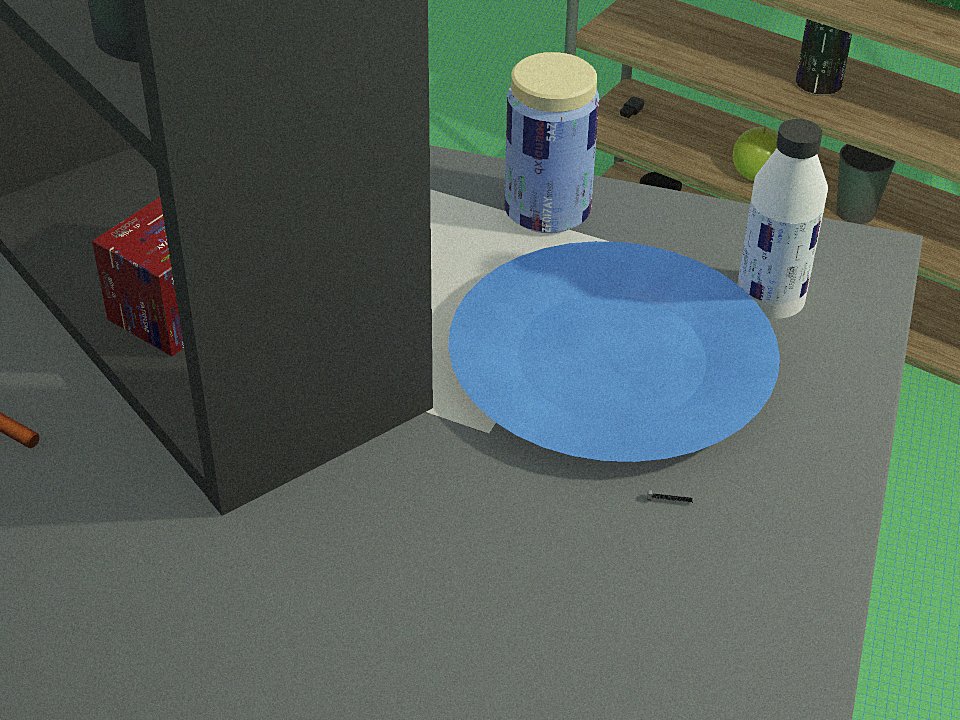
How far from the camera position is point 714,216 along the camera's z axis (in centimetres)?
123.4

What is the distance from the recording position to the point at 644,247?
1176 mm

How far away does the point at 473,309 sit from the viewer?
3.681ft

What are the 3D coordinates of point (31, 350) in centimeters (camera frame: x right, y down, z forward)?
(-32.4, -0.7, 110.5)

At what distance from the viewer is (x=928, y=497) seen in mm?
2079

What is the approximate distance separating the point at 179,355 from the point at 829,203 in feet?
4.651

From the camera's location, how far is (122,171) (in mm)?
1238

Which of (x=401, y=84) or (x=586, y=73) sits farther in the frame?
(x=586, y=73)

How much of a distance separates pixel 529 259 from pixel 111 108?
0.406 m

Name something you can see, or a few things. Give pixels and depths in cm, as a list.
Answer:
- bottle (784, 222): 108.2 cm
- plate (614, 351): 110.5 cm

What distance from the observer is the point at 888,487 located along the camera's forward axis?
6.862 ft

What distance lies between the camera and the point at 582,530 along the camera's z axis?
0.984 metres

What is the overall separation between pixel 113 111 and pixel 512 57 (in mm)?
2125

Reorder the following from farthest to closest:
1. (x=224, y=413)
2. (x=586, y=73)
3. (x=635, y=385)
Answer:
(x=586, y=73) > (x=635, y=385) > (x=224, y=413)

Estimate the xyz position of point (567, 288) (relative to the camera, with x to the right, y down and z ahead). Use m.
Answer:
(0.066, -0.054, 1.152)

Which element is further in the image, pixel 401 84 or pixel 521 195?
pixel 521 195

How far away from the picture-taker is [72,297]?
1121mm

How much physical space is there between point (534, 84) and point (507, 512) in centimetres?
33.6
